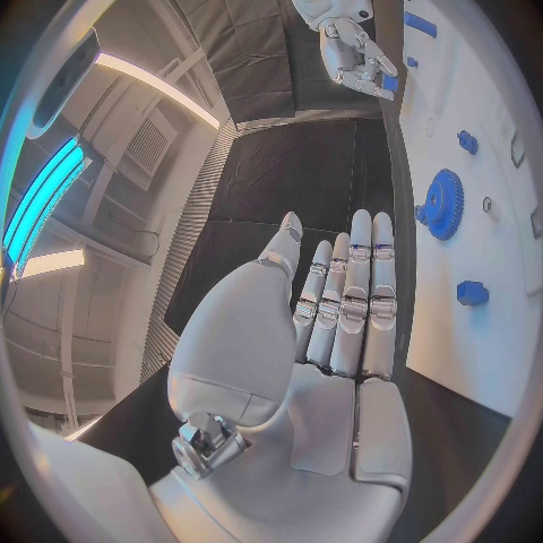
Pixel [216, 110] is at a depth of 66 in.
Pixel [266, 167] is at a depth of 40 in.
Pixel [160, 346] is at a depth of 46 in.
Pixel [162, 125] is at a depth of 50 in.
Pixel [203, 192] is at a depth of 53 in.
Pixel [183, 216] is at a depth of 57 in.
